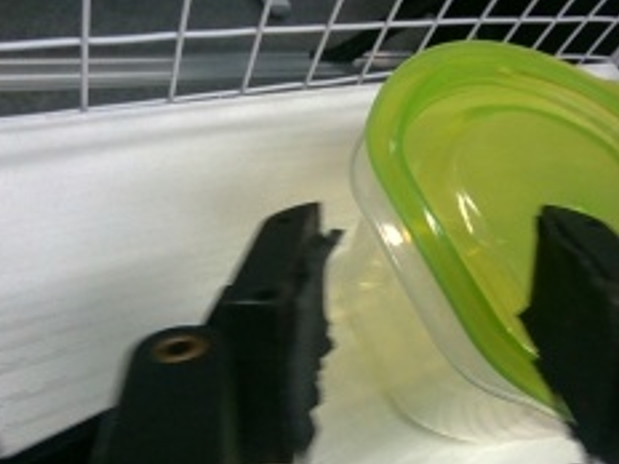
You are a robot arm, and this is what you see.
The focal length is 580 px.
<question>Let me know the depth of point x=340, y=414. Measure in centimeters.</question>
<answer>14.9 centimeters</answer>
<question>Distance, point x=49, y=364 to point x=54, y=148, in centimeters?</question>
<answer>6.2 centimeters</answer>
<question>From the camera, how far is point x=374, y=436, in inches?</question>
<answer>5.8 inches</answer>
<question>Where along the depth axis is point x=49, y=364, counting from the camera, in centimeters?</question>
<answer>13.5 centimeters</answer>
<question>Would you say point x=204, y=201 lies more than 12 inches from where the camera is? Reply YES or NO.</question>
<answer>NO</answer>
